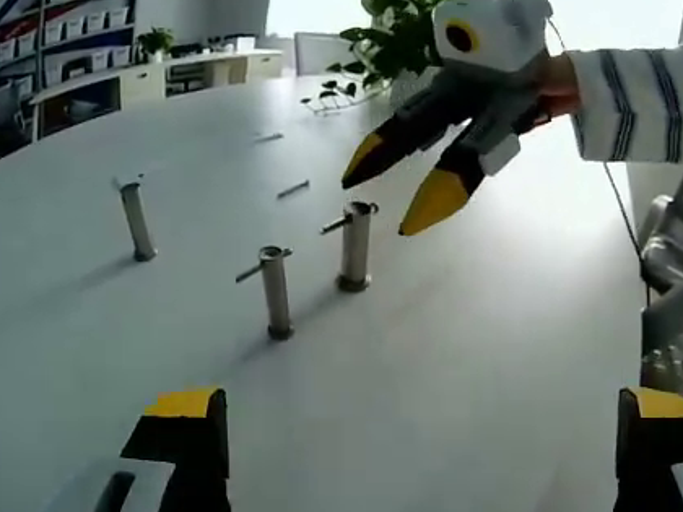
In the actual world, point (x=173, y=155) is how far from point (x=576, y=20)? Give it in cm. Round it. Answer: 243 cm
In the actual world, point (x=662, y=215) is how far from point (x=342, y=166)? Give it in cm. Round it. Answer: 117 cm
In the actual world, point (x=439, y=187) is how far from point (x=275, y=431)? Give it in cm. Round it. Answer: 18 cm
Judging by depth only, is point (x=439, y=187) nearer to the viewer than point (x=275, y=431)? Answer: nope
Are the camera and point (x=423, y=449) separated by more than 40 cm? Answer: nope
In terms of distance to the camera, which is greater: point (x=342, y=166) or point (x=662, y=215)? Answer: point (x=662, y=215)
